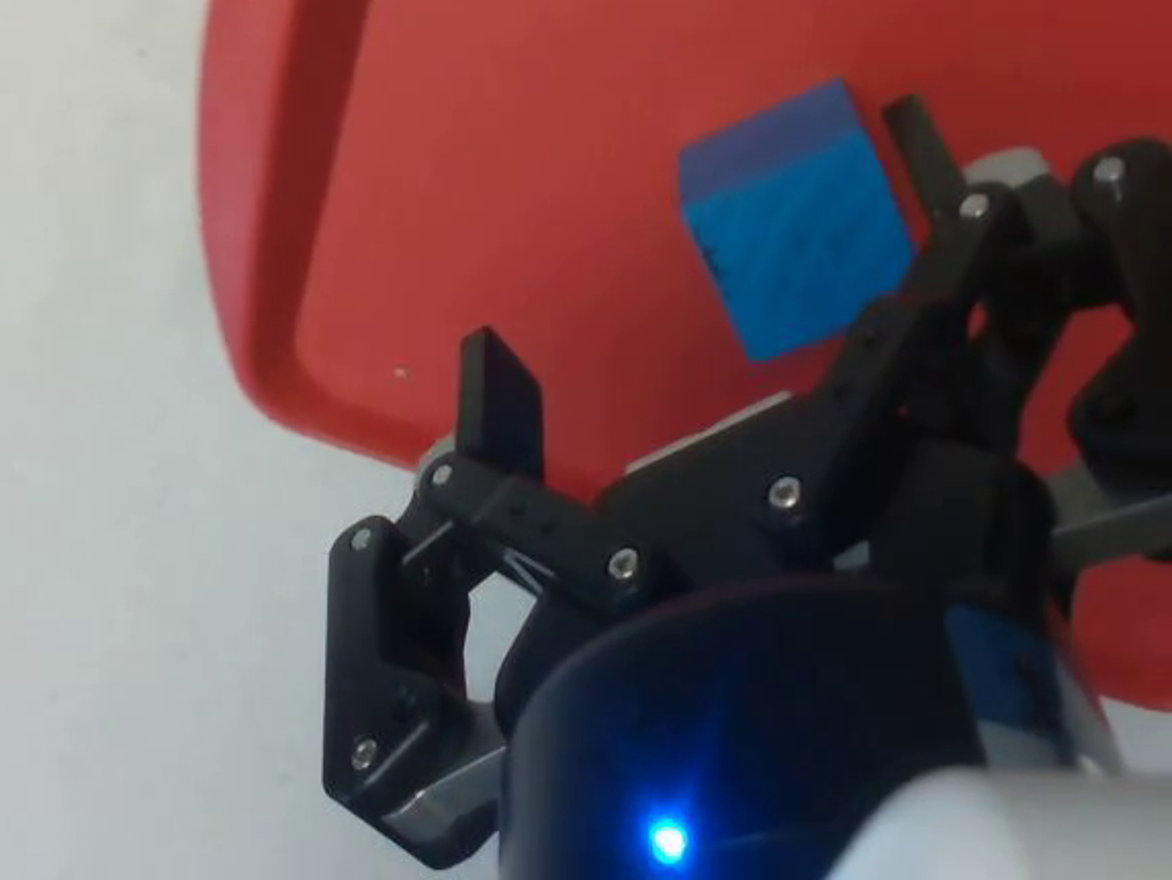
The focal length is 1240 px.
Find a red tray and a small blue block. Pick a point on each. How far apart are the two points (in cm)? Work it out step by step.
Red tray: at (461, 86), depth ~ 34.3 cm
Small blue block: at (792, 215), depth ~ 29.7 cm
Gap in the image plane ~ 9.2 cm
Depth gap = 34.3 - 29.7 = 4.6 cm
Distance = sqrt(gap in the image plane**2 + depth gap**2) = sqrt(9.2**2 + 4.6**2) = 10.3 cm
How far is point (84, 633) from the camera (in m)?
0.482
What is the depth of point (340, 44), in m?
0.334
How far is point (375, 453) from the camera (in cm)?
40.2
